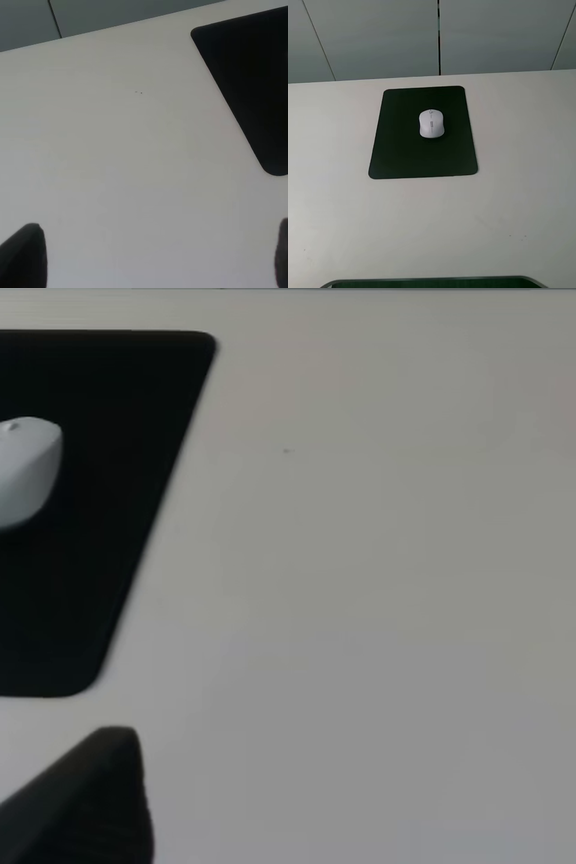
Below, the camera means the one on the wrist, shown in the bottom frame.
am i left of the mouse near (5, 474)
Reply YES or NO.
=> NO
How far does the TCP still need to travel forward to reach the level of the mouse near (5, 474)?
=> 0.380 m
